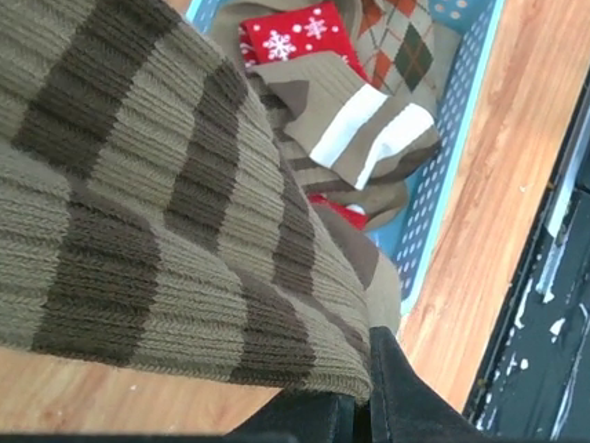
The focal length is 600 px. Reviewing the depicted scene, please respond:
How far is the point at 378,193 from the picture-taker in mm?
463

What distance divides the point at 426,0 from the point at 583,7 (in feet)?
0.64

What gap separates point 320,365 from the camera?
0.09 meters

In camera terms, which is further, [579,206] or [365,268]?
[579,206]

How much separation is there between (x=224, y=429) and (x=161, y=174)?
0.38 meters

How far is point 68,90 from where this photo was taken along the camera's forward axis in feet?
0.26

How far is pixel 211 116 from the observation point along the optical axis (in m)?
0.10

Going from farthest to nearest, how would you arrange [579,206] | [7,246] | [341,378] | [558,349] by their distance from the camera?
[579,206], [558,349], [341,378], [7,246]

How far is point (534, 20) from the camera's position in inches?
21.86

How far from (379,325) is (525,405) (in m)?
0.37

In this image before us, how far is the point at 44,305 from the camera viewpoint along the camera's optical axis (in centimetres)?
6.8

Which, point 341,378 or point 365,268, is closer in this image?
point 341,378

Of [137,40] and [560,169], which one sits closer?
[137,40]

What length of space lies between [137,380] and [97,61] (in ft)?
1.29

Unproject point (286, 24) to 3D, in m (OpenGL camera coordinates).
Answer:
(-0.005, 0.149, -0.465)

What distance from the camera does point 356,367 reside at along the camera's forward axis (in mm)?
97

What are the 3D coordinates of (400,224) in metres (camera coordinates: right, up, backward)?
(0.086, -0.003, -0.480)

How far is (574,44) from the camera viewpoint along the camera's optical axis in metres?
0.55

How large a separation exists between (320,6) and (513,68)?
195 mm

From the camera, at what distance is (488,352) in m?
0.47

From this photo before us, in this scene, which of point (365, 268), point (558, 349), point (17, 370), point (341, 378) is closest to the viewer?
point (341, 378)

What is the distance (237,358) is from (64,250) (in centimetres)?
2.6

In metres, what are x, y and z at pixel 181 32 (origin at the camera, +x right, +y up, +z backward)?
(-0.016, 0.027, -0.089)
